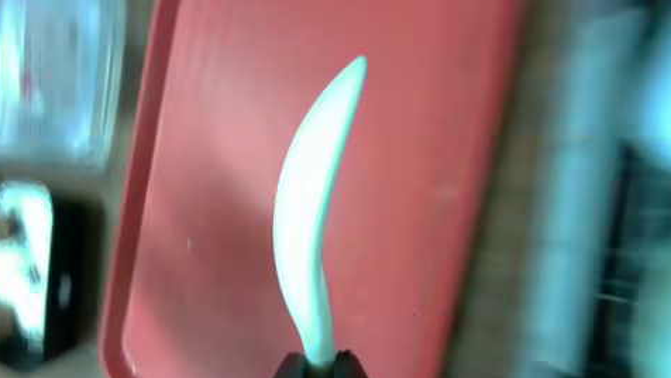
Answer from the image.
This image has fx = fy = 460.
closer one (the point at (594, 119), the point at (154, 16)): point at (594, 119)
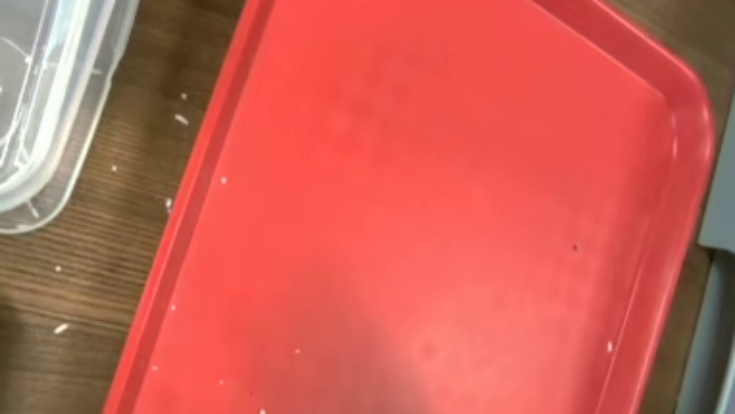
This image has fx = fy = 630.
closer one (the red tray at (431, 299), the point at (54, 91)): point at (54, 91)
